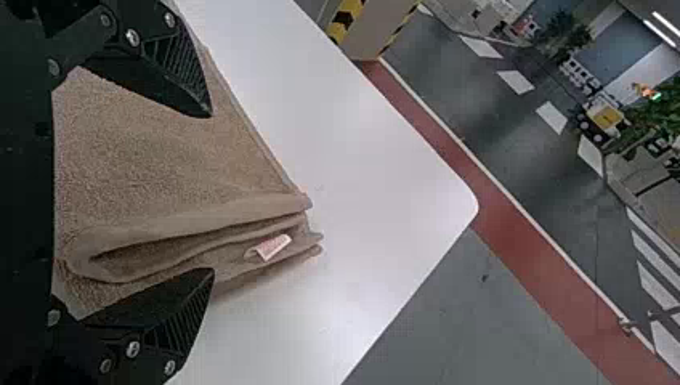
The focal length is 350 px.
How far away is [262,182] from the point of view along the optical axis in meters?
0.311

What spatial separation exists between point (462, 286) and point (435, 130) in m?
1.498

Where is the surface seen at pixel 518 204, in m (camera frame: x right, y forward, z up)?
(1.438, 2.873, -0.112)

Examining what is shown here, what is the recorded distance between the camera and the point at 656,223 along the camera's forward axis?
5.508m

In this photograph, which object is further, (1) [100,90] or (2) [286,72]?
(2) [286,72]

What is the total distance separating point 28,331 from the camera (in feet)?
0.317

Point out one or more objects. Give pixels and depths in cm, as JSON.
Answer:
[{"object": "towel", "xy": [161, 161], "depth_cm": 26.7}, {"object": "small white tag", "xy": [271, 246], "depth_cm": 26.1}]

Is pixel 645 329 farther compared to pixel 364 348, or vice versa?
pixel 645 329

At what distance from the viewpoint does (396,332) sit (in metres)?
1.368

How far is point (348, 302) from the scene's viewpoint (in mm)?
283

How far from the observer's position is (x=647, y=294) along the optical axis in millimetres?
3216

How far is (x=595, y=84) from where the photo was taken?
29.197 feet

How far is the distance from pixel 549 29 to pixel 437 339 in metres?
10.837

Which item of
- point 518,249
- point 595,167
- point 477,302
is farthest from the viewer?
point 595,167

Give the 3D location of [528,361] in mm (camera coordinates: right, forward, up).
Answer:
(899, 1694, -839)

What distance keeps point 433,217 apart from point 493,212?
90.09 inches

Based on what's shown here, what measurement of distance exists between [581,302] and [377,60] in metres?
2.529

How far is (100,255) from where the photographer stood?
7.96 inches
